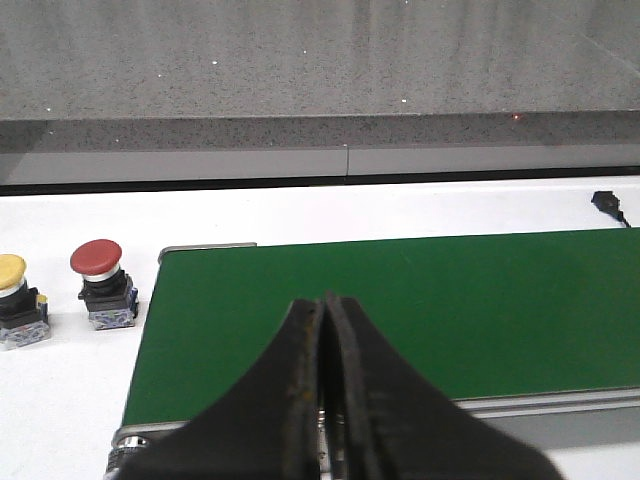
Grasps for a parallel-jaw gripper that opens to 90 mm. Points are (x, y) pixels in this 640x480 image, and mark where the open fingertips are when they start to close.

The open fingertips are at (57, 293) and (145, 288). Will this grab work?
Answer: Yes

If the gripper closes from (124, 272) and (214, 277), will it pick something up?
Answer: No

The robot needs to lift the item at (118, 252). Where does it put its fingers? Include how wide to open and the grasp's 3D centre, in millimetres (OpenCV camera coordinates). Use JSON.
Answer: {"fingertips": [[66, 293], [141, 266]], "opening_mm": 60, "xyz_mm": [-181, 52, 413]}

